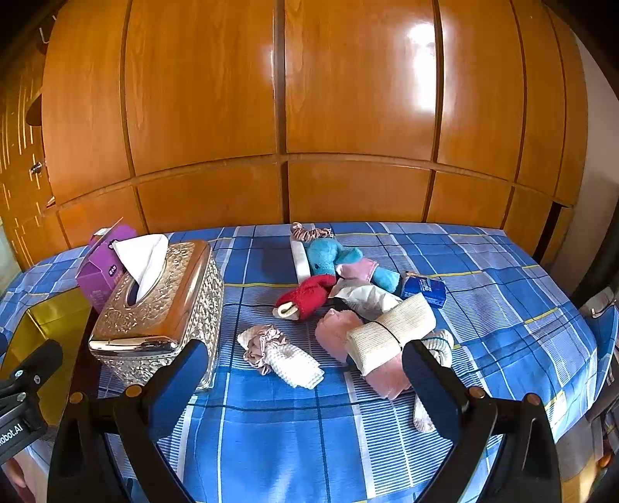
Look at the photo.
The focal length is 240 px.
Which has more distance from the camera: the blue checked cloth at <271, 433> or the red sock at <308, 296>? The red sock.
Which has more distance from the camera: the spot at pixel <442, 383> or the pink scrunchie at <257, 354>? The pink scrunchie at <257, 354>.
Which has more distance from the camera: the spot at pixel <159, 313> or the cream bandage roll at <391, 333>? The cream bandage roll at <391, 333>.
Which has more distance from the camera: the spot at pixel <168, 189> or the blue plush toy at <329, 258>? The spot at pixel <168, 189>.
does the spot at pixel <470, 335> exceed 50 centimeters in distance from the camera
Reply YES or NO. NO.
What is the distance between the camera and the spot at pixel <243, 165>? 487 millimeters.
